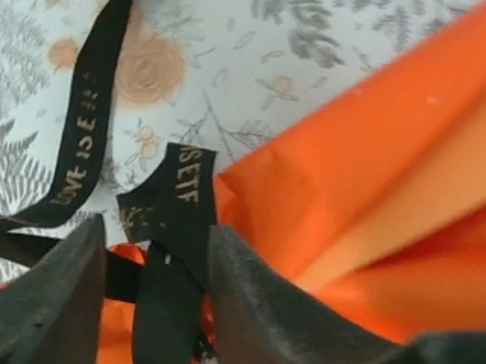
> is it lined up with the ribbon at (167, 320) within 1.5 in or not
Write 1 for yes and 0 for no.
0
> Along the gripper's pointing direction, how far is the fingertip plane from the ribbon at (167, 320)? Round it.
1 cm
